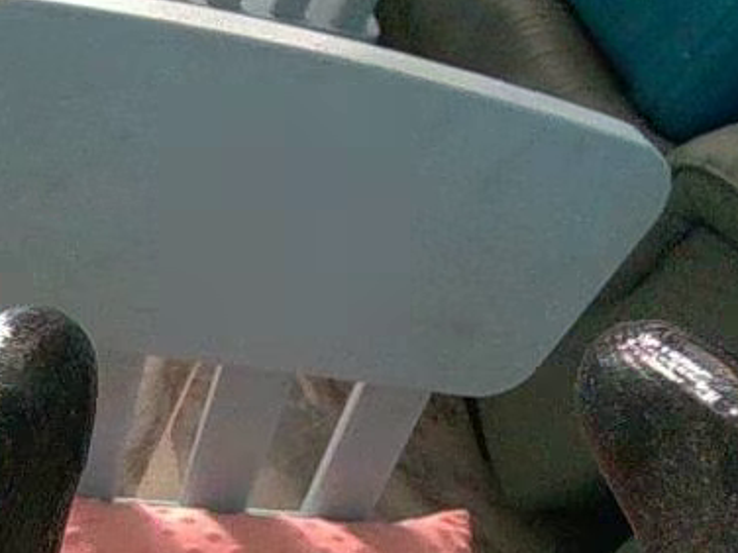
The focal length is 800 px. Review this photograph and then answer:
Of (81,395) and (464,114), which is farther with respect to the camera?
(464,114)

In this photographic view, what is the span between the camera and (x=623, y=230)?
46.2 cm

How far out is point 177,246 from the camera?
0.40m

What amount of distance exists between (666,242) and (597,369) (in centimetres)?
72.1

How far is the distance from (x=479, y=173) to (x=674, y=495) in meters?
0.34

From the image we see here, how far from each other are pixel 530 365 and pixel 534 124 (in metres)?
0.17

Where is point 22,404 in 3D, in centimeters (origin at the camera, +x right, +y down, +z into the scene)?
(-3.4, 1.2, 7.4)

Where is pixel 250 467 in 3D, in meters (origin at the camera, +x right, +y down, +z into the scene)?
(-0.080, 0.129, 0.528)

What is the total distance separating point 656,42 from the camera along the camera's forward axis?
85.9 centimetres

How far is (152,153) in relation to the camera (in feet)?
1.21

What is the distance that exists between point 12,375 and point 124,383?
0.41m

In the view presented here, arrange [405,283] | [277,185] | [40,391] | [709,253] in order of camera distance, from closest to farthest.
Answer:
[40,391]
[277,185]
[405,283]
[709,253]

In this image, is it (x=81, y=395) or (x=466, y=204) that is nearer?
(x=81, y=395)

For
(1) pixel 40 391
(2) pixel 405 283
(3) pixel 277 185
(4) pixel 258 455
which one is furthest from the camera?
(4) pixel 258 455

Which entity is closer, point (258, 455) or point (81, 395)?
point (81, 395)

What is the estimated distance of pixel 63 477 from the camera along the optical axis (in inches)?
3.37

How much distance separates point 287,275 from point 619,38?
63.7cm

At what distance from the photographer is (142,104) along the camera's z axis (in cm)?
35.4

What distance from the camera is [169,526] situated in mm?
489

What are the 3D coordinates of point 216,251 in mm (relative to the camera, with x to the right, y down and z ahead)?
(-79, -13, 410)

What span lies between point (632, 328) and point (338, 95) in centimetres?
29.2

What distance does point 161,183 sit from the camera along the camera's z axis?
379 millimetres

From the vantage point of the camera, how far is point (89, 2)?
0.33 meters
